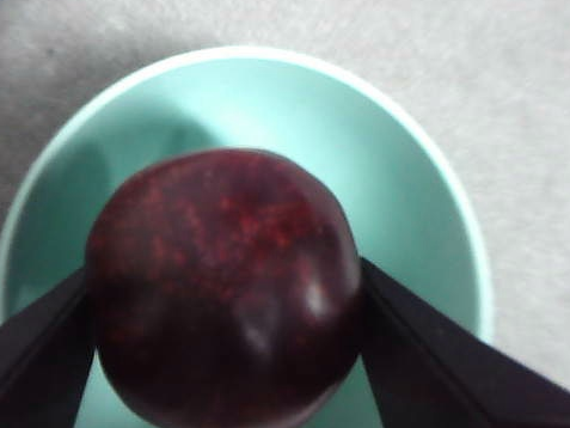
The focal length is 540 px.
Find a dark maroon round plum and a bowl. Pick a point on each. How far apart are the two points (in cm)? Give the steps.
Dark maroon round plum: at (224, 267), depth ≈ 9.5 cm
Bowl: at (287, 103), depth ≈ 17.0 cm
Gap across the image ≈ 4.0 cm
Depth gap = 17.0 - 9.5 = 7.5 cm
Distance = √(gap across the image² + depth gap²) = √(4.0² + 7.5²) = 8.5 cm
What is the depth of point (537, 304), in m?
0.199
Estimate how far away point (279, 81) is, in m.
0.162
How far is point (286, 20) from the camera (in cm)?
21.4
